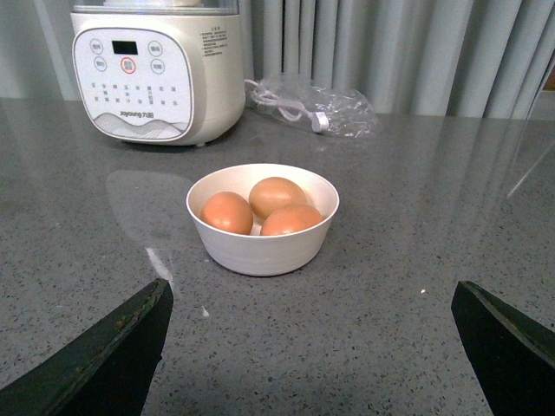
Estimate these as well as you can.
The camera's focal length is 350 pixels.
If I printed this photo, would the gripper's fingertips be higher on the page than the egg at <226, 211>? No.
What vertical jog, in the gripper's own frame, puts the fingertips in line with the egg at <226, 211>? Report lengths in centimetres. Shift 6.2 centimetres down.
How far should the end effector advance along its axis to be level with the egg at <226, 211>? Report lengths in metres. 0.152 metres or so.
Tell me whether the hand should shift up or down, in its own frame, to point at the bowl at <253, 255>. The gripper should go down.
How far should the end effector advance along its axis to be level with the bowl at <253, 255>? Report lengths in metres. 0.114 metres or so.
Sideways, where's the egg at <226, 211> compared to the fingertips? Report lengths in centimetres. About 4.8 centimetres to the left, I think.
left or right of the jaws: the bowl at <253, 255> Left!
